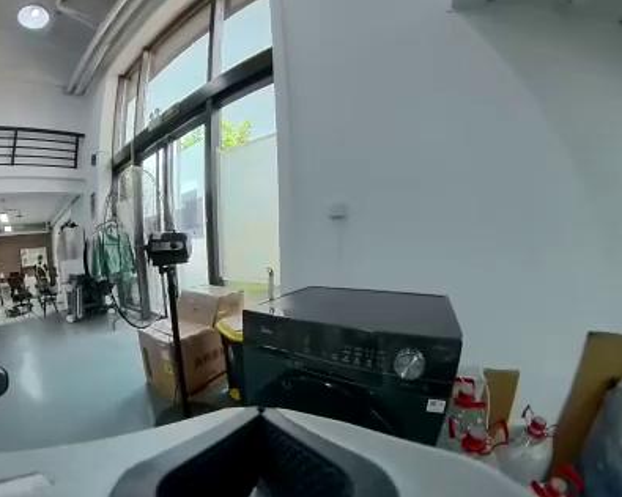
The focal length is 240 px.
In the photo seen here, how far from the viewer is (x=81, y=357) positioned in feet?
5.02

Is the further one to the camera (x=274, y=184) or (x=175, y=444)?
(x=274, y=184)

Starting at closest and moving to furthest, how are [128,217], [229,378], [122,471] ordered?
[122,471] → [229,378] → [128,217]

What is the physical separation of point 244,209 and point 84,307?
3174 millimetres

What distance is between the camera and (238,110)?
79.07 inches

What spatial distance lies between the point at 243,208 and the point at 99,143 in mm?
3334

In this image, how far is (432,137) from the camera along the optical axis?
1107 mm

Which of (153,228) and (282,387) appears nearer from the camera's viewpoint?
(282,387)

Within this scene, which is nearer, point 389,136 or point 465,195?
point 465,195

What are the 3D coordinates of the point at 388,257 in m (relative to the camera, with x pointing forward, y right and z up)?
(1.209, 0.390, -0.037)

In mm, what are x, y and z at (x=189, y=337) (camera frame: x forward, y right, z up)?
(1286, -755, -547)

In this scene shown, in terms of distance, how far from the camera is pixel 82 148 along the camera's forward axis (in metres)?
3.36

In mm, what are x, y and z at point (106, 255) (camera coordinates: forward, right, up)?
(2438, -2656, 12)

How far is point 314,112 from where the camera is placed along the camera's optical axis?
137.6 centimetres

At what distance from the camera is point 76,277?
2.62m

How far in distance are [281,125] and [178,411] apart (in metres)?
1.92

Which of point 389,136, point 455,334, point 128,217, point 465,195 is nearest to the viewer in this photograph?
point 455,334

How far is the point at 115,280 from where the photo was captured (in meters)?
2.71

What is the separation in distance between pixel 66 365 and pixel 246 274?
79.74 inches

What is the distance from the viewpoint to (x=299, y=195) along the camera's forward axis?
143.0 cm

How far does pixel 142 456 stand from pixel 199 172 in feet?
8.46

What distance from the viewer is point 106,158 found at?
304.1 centimetres

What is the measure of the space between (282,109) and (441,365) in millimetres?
1588
